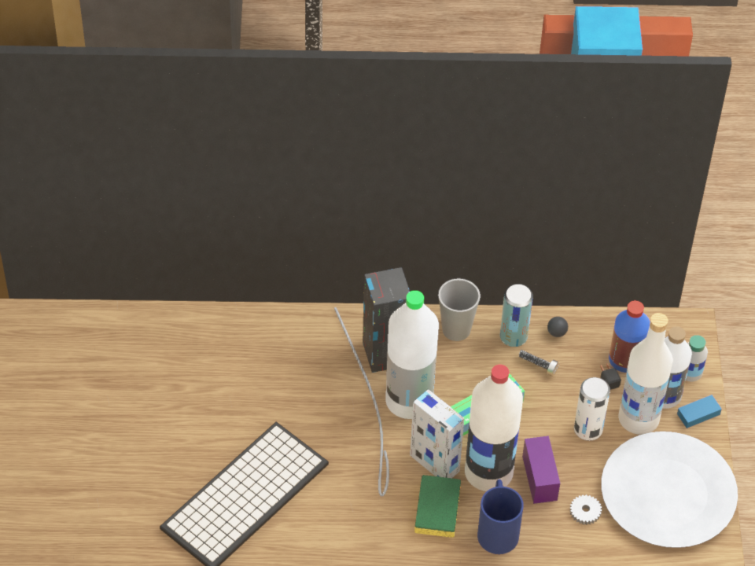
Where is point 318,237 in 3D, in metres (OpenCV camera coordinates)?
(-0.123, -0.093, 4.439)

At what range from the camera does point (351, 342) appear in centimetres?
405.0

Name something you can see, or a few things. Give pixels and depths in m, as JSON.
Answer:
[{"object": "plate", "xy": [669, 489], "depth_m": 3.865}, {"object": "can", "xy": [516, 315], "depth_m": 3.974}]

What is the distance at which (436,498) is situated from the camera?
3819mm

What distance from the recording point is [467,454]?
12.548 ft

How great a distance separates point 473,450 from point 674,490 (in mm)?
382

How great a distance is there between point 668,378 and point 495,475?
357 millimetres

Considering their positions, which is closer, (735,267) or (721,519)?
(721,519)

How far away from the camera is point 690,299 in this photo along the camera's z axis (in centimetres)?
519.0

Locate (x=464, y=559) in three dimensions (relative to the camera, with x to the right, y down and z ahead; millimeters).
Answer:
(153, 486, 3773)

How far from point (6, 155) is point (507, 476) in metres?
1.201

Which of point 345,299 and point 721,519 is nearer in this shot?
point 721,519

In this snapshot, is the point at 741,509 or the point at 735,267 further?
the point at 735,267

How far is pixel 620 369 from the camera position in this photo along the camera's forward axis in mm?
4021

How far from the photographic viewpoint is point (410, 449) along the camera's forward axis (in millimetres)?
3884

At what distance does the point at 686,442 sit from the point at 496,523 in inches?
17.18

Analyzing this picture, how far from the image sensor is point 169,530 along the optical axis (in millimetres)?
3780

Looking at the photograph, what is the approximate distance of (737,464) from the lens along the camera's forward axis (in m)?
4.902
